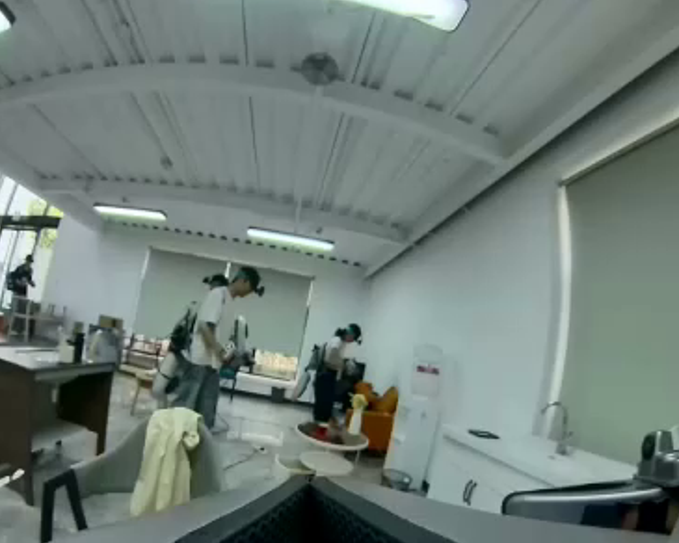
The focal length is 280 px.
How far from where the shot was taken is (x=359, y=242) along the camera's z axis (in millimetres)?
4466

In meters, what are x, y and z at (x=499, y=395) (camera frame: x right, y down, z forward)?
(1.135, 0.797, 1.719)

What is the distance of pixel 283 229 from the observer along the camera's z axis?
436.1cm

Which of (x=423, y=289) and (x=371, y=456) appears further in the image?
(x=423, y=289)

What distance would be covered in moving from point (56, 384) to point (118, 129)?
8.176 ft

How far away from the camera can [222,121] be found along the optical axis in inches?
91.22

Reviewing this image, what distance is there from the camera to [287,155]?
2.73 meters

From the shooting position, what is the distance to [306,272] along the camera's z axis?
5.13m

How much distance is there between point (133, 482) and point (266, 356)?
4.33m

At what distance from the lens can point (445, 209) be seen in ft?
9.42

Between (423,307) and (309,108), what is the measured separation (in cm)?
230.5

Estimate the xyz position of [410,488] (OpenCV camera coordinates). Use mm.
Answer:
(667, 1797, 1932)

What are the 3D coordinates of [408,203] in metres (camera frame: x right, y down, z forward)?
(0.773, -0.775, 3.247)

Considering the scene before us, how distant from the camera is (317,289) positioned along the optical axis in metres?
5.12

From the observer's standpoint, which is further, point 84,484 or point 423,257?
point 423,257

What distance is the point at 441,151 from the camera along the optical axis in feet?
7.81

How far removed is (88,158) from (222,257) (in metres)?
2.61

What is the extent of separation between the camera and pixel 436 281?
3105 mm

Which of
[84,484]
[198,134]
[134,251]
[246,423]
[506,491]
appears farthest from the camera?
[134,251]

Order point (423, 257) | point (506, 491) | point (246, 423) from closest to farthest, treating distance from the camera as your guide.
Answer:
point (506, 491) < point (246, 423) < point (423, 257)

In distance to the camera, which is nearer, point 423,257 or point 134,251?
point 423,257

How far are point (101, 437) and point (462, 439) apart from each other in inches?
90.99

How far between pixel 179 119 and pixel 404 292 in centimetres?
323.3
